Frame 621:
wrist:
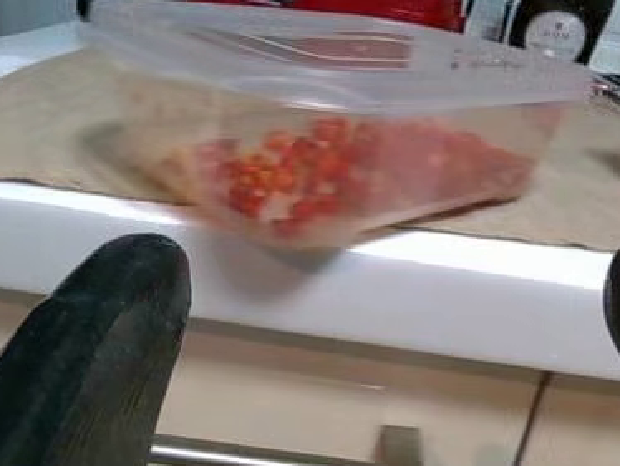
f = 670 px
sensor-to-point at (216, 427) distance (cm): 27.8
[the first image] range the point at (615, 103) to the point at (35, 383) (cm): 60.2
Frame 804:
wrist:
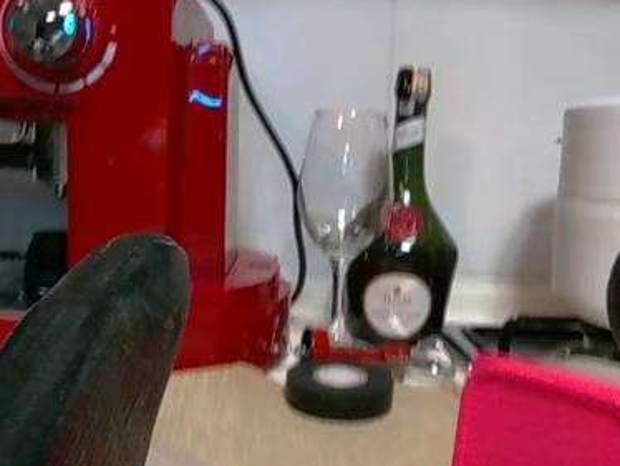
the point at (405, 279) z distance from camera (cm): 56.4
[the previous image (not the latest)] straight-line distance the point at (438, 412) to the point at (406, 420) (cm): 1.3
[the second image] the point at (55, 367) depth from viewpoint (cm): 6.5
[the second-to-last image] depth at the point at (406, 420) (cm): 27.2
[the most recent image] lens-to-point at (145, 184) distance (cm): 46.1
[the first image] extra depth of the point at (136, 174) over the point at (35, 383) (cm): 19.1
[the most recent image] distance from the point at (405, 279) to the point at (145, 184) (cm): 23.0
